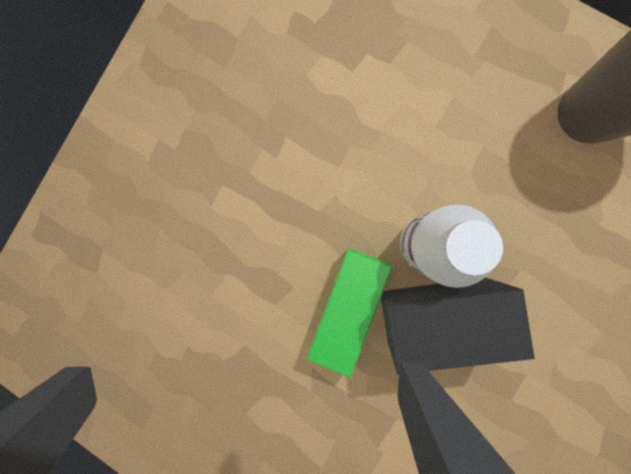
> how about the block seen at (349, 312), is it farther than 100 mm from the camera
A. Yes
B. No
A
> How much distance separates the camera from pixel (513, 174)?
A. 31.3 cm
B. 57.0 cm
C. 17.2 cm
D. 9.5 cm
A
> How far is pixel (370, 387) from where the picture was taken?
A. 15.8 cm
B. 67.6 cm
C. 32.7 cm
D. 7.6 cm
C
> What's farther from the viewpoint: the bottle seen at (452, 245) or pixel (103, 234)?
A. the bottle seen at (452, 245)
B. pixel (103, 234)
B
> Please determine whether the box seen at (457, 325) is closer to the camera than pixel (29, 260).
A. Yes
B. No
A
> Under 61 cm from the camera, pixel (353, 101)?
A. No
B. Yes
B
